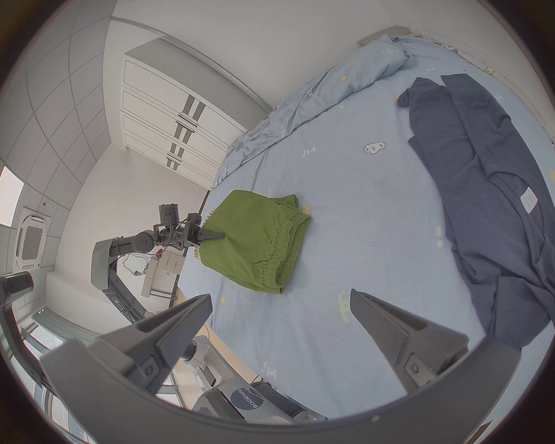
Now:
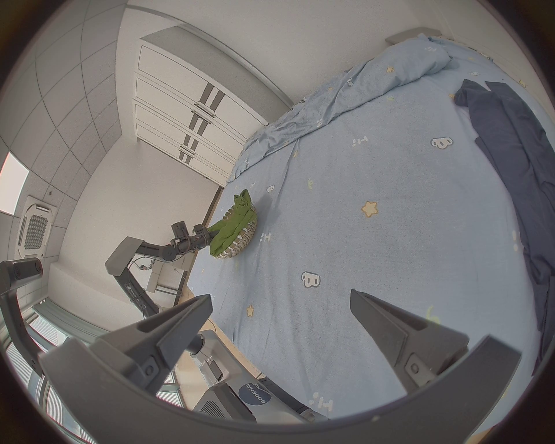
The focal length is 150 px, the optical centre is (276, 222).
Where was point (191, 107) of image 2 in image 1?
[175, 117]
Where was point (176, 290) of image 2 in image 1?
[170, 293]
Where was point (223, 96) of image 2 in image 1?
[204, 107]
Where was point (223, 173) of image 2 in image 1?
[209, 177]
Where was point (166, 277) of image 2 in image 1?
[160, 282]
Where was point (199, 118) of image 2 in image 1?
[183, 127]
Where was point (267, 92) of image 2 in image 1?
[247, 99]
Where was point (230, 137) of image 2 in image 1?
[214, 145]
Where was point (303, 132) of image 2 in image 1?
[271, 142]
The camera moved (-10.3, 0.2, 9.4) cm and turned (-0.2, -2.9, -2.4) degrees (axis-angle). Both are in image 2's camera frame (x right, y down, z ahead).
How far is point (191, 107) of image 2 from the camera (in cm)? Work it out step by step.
Match in image 1: (175, 117)
Lens distortion: too large to triangulate
Depth ≈ 113.5 cm
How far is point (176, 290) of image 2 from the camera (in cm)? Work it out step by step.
Match in image 1: (170, 293)
Lens distortion: too large to triangulate
Depth ≈ 277.0 cm
